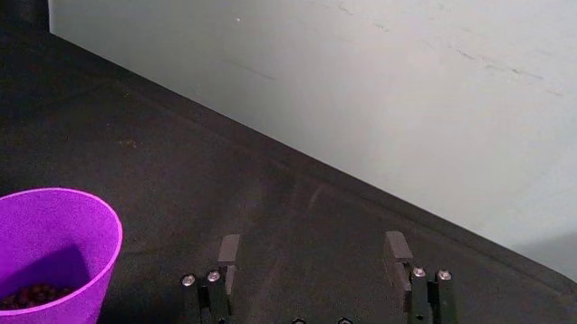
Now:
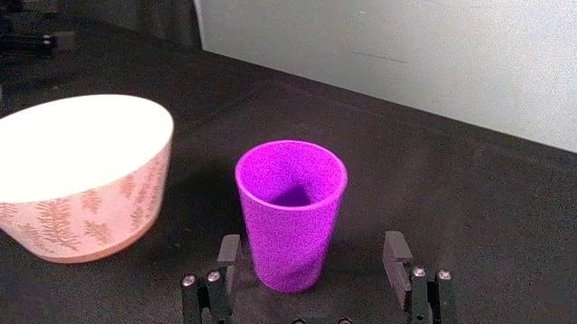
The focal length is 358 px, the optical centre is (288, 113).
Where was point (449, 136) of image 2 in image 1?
[292, 170]
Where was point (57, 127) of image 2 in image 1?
out of view
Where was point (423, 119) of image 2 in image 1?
[270, 148]
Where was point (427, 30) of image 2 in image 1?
[298, 52]
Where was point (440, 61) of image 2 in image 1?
[306, 84]
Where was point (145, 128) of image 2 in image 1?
out of view
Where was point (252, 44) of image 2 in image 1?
[112, 28]
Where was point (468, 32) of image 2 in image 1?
[334, 61]
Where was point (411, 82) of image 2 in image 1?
[277, 100]
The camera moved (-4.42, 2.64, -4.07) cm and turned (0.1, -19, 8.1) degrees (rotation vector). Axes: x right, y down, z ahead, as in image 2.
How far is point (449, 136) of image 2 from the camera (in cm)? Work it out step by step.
In image 1: (292, 170)
Lens distortion: small
Corrected for the turn = (292, 170) rotated by (-0.1, 19, -8.1) degrees = (424, 164)
Disparity in y = 164 - 136 = 28 px
Pixels from centre = 164 - 113 = 51 px
Depth = (focal length × move down - pixels from centre × move ahead) / disparity = (358 × 2.64 - 51 × (-4.07)) / 28 = (945.12 - (-207.57)) / 28 = 1152.69 / 28 = 41.2 cm
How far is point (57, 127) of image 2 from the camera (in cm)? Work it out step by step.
In image 1: out of view, so can't triangulate
Depth by eye ≈ 28.3 cm
